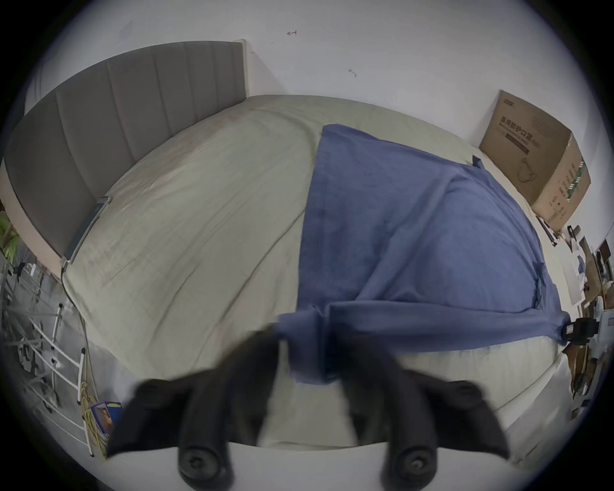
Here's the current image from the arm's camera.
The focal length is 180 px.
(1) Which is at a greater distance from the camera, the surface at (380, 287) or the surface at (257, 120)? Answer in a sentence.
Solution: The surface at (257, 120) is farther.
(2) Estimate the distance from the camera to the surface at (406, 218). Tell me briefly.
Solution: Depth: 21.3 centimeters.
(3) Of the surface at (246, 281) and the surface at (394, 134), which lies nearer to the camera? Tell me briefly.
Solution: Going with the surface at (246, 281).
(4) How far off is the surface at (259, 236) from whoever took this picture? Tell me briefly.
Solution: Estimated at 18.7 centimeters.
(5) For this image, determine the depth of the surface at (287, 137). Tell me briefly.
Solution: Roughly 34.3 centimeters from the viewpoint.
